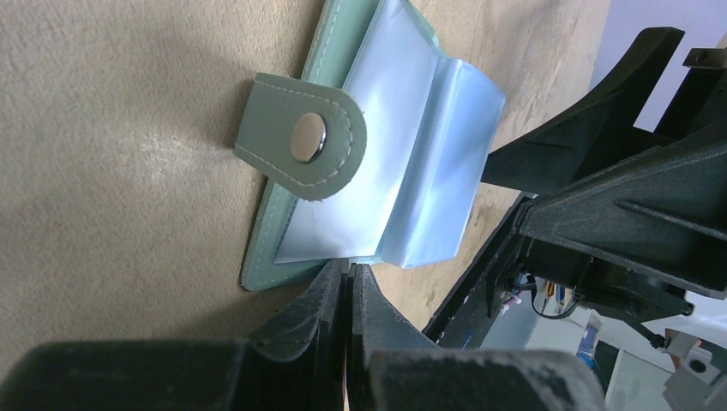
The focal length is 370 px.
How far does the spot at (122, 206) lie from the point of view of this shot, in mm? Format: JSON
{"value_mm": 82}
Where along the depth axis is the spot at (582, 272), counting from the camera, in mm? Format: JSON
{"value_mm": 390}
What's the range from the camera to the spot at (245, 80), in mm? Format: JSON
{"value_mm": 97}
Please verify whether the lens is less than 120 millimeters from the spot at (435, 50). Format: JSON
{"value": false}
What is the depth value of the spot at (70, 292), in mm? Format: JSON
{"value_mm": 79}
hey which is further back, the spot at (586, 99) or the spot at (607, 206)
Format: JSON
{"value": "spot at (586, 99)"}
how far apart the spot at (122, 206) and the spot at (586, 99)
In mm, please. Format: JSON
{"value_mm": 222}
